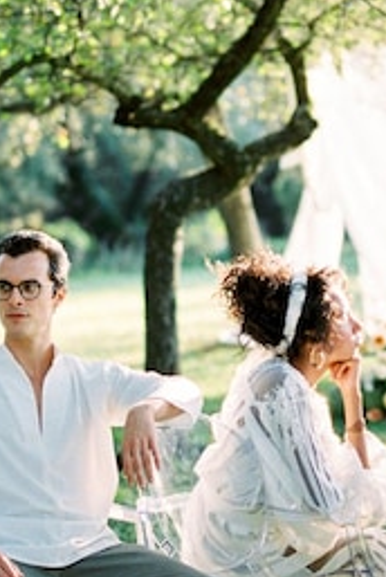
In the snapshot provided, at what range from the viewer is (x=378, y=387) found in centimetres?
1104

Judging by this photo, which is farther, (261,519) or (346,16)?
(346,16)

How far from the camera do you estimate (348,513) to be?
14.1 ft

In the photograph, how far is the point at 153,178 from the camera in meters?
33.5

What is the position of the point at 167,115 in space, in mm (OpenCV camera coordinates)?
(-158, -1065, 10016)

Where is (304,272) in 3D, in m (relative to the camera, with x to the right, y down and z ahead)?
(0.31, -0.04, 4.53)

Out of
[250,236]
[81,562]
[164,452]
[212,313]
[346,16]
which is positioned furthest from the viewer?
[212,313]

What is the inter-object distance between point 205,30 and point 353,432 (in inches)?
240

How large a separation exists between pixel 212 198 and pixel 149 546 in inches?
226

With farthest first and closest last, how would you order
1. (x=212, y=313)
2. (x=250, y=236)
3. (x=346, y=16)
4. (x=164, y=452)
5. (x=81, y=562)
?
(x=212, y=313), (x=250, y=236), (x=346, y=16), (x=164, y=452), (x=81, y=562)

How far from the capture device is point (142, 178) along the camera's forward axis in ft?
109

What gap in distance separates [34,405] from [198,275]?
2807 cm

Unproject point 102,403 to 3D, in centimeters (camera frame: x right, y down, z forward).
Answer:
(-24, 30, 428)

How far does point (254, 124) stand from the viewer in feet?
101

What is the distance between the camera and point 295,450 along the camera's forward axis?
429 cm

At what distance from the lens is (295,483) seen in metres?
4.30

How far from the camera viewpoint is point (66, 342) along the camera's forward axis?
18149 mm

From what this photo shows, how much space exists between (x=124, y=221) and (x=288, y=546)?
29592 mm

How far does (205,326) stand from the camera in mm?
19659

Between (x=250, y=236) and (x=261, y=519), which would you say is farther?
(x=250, y=236)

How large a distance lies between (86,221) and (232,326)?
29.7 meters

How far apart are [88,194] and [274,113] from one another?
18907mm
